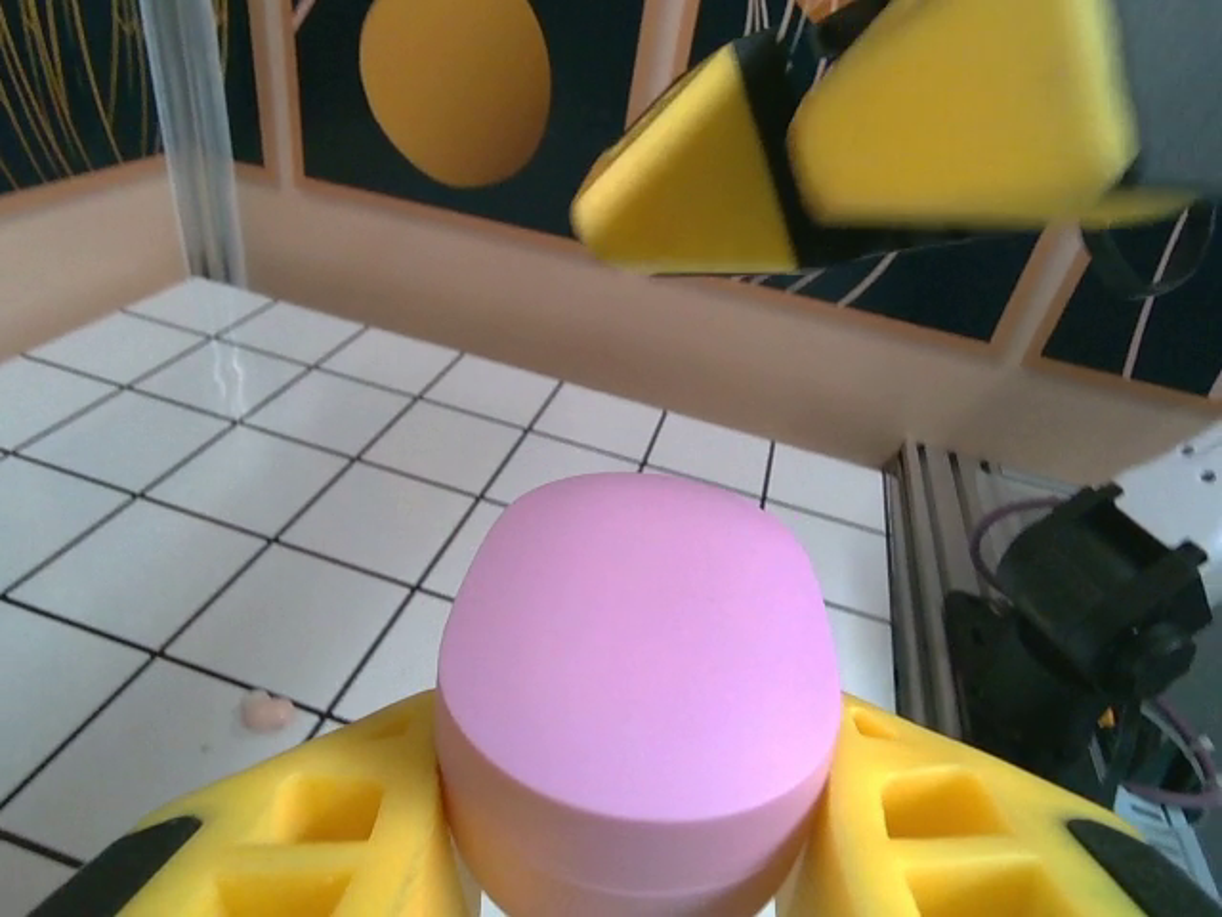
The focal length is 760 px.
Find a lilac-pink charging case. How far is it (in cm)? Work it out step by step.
Position in the image: (638, 686)
Opposite edges: (438, 695), (839, 695)
Size in pixels = 839 − 438 = 401 px
Real size ≈ 3.6 cm
Distance from the camera = focal length × real size ÷ size in pixels = 760 × 3.6 ÷ 401 = 6.8 cm
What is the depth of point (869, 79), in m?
0.096
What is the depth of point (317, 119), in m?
0.701
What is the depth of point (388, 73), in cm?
66.5
